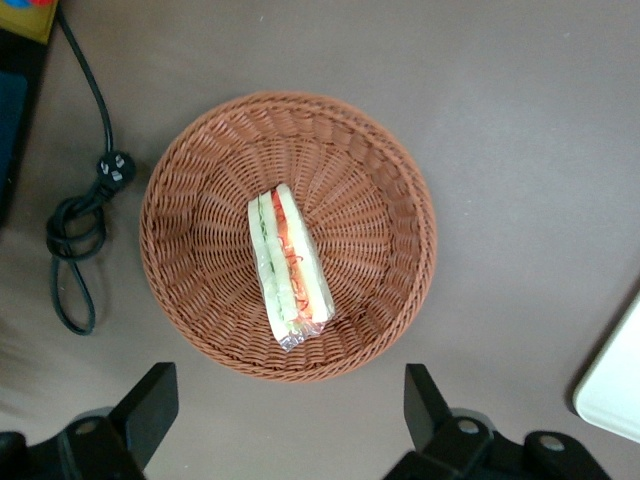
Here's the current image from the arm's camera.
[INFO] width across the basket: 289 mm
[INFO] the basket camera depth: 402 mm
